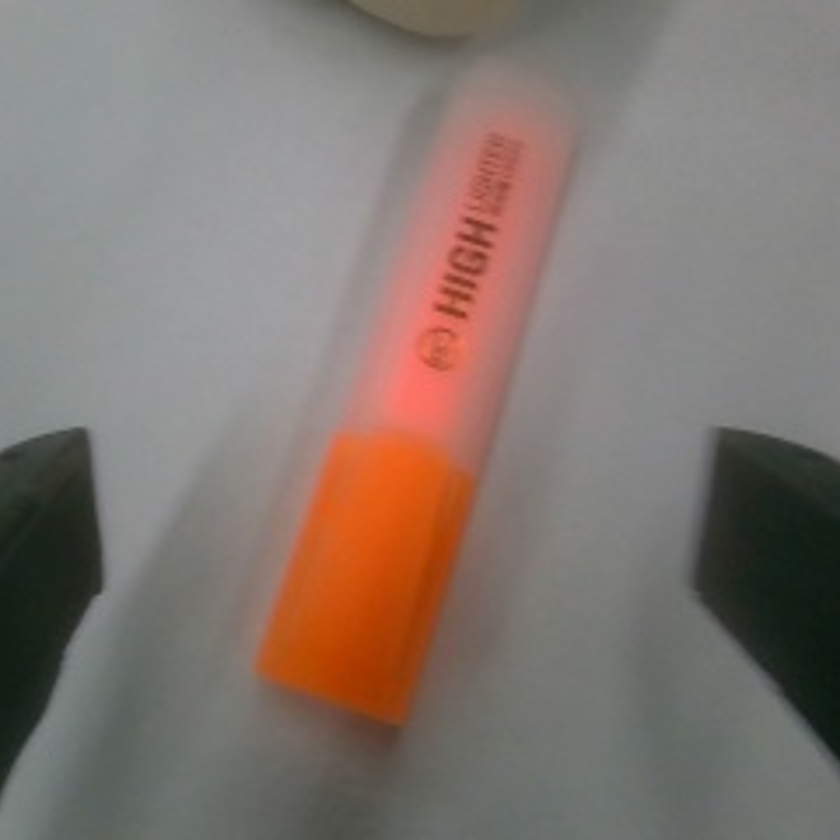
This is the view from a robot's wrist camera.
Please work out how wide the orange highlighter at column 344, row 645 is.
Approximately 1.0in.
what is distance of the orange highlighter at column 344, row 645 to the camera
Maybe 4.5in.
